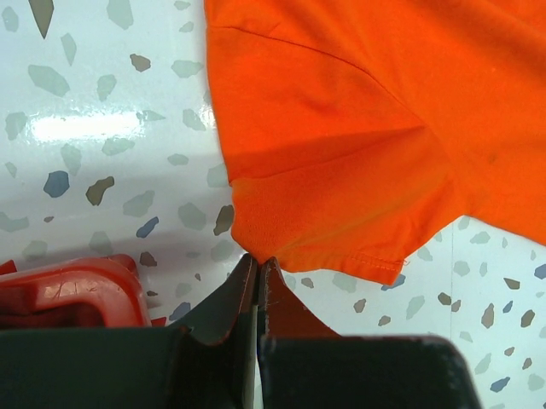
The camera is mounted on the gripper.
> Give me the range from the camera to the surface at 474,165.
233 mm
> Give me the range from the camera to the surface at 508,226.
247 mm
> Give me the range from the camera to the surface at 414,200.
222 mm
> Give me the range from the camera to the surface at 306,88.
201 mm
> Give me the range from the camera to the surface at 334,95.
204 mm
